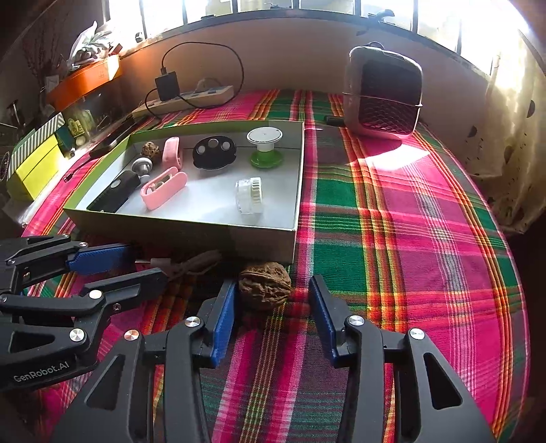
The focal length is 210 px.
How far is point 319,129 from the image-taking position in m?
0.270

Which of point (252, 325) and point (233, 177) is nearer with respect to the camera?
point (252, 325)

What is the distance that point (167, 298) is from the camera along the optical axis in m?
0.125

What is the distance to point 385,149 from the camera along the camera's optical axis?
0.237 meters

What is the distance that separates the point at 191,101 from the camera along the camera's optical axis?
1.180 ft

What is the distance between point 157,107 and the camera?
0.370 m

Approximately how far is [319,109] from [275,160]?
210 mm

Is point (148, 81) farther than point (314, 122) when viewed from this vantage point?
Yes

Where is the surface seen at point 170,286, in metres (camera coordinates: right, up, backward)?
(-0.070, -0.040, -0.130)

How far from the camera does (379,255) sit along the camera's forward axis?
139 mm

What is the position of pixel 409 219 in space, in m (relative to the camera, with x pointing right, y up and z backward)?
(0.124, 0.008, -0.159)

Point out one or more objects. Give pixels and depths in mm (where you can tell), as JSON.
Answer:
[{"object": "wrinkled brown walnut", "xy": [264, 285], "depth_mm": 109}, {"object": "shallow green cardboard box", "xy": [297, 191]}]

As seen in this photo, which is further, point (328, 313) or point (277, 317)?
point (277, 317)

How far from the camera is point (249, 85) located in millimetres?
431

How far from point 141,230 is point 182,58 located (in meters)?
0.526

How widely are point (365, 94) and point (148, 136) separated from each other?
0.941 ft

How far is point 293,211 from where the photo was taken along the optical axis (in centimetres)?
16.7

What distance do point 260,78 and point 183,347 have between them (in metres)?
0.539
